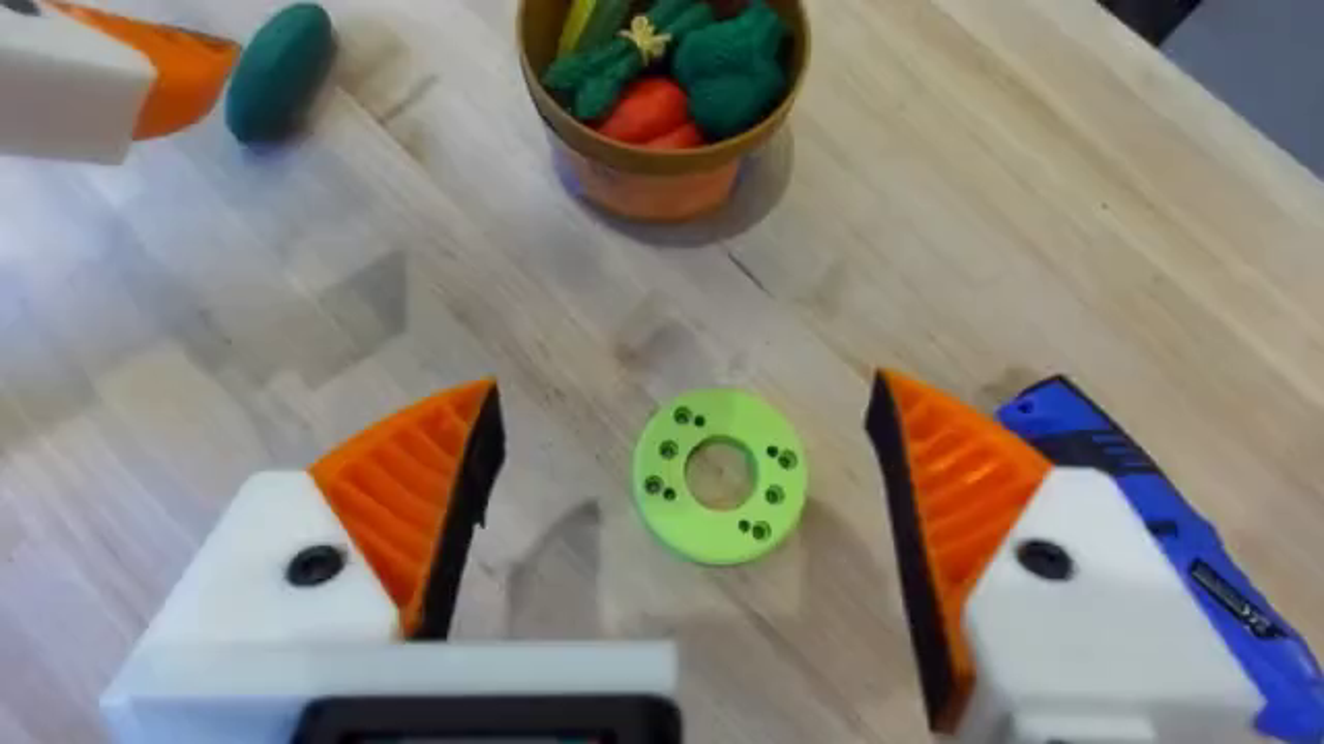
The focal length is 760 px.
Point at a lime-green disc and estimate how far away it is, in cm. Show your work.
Position in the image: (720, 476)
Edge pixels: (720, 389), (720, 565)
Size in the image = 565 - 389 = 176 px
Actual size: about 8.7 cm
Depth = focal length * actual size / size in the image = 760 * 8.7 / 176 = 37.6 cm
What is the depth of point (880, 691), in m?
0.368
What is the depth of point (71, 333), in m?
0.395
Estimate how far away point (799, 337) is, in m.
0.420
